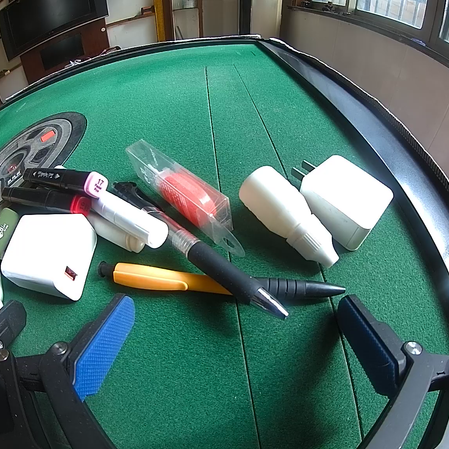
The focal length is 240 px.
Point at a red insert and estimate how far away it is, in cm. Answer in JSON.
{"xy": [183, 197], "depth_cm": 12.6}
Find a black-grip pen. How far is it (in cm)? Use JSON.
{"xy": [222, 267], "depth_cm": 10.5}
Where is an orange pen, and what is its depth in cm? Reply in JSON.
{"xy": [168, 279], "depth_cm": 11.1}
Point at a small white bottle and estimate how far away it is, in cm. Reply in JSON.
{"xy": [289, 212], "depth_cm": 11.7}
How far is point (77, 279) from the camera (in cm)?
10.8
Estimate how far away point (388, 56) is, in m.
0.70
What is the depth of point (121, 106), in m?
0.25
